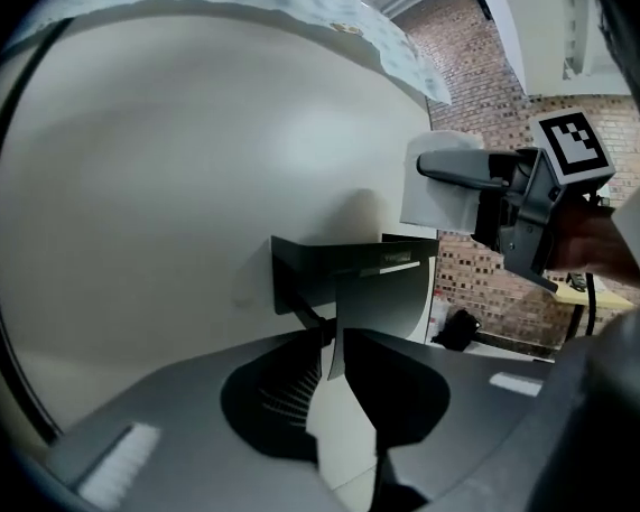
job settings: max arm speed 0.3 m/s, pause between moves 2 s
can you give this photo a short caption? a black holder near one gripper's jaws while a second gripper holds a whitish object by a pale surface.
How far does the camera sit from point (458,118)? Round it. Around 147 cm.
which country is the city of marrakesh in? marrakesh is in morocco.
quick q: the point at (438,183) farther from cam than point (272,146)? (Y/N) N
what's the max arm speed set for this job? 0.3 m/s
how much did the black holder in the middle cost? i can't tell its price from a photo.
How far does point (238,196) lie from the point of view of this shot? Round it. Its depth is about 17 cm.
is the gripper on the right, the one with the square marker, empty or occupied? occupied
